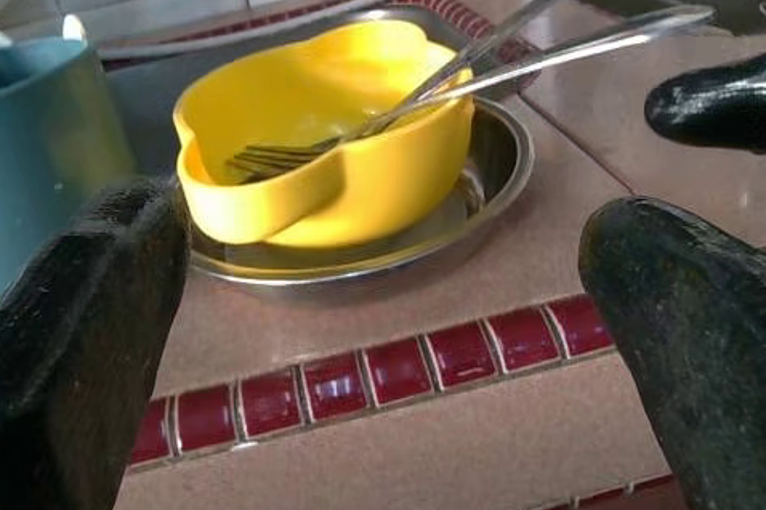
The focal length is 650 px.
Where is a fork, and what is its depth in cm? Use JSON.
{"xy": [260, 161], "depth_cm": 27.0}
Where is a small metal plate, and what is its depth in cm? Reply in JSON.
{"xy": [313, 276], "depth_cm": 19.4}
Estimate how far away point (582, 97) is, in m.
0.334
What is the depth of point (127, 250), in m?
0.077
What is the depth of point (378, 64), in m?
0.296
